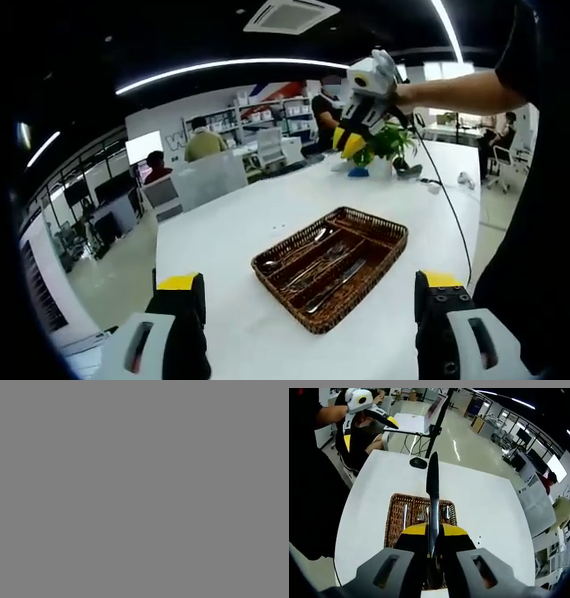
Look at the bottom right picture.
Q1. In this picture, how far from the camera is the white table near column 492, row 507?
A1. Around 55.7 centimetres

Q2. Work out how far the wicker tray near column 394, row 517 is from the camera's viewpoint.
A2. Around 38.4 centimetres

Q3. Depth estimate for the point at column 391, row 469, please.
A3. Around 51.2 centimetres

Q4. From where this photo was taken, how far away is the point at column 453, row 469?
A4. Around 64.6 centimetres

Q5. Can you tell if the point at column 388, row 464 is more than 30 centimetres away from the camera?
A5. Yes

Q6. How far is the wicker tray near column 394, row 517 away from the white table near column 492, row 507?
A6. Around 54.5 centimetres

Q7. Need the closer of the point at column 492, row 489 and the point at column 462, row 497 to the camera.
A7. The point at column 462, row 497

